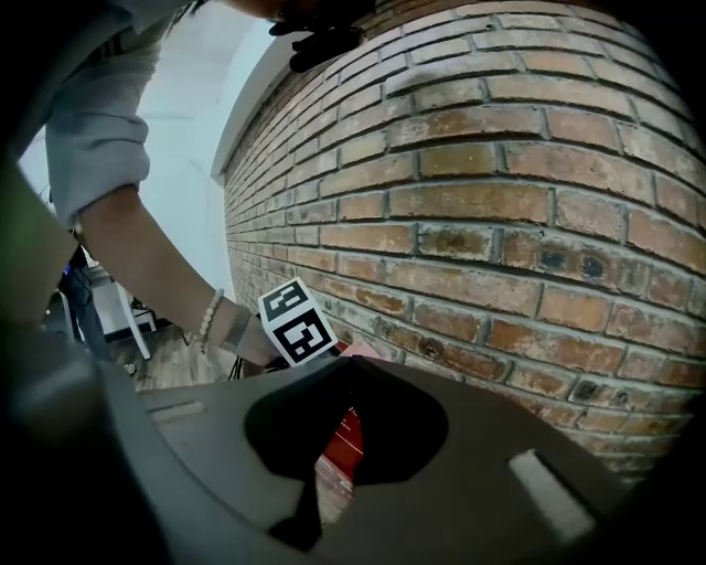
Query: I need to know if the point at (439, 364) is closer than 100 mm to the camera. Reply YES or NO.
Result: NO
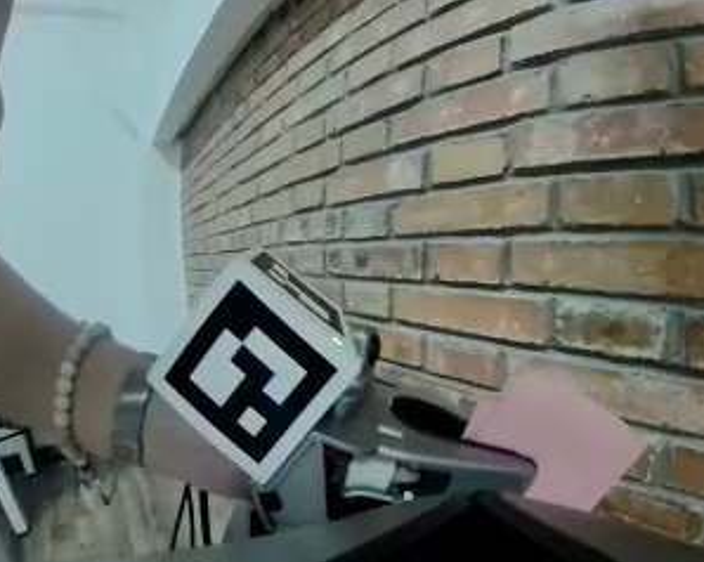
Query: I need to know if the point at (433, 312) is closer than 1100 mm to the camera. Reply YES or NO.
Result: YES
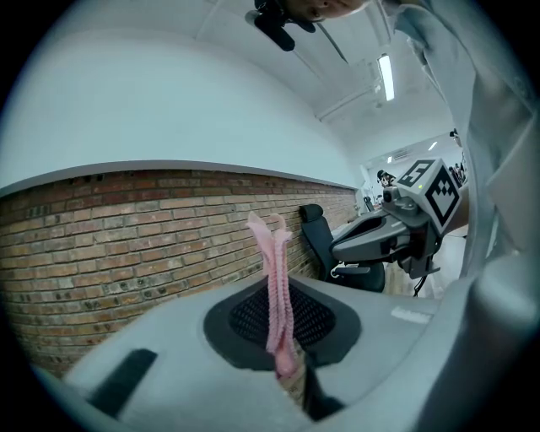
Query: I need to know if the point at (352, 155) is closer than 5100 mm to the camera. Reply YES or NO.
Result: YES
